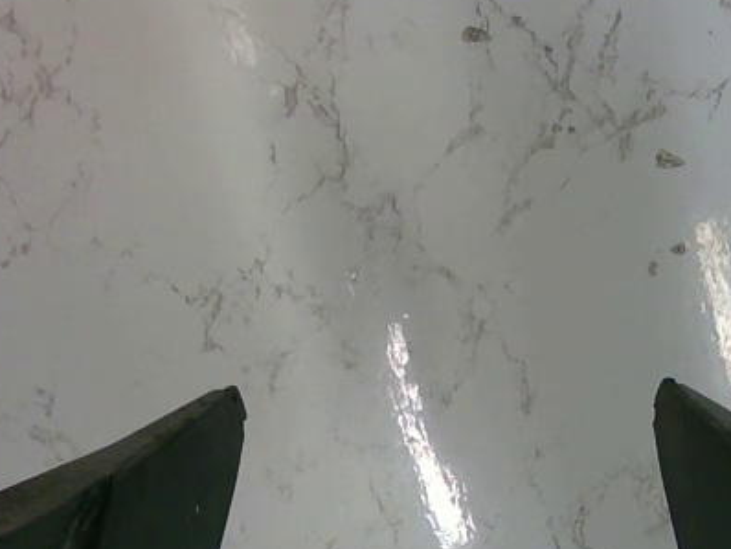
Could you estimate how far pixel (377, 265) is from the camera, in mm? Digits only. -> 277
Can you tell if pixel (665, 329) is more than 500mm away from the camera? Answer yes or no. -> no
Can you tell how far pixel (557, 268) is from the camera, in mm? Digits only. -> 268
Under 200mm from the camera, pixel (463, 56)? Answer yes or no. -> no
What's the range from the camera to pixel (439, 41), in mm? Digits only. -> 270
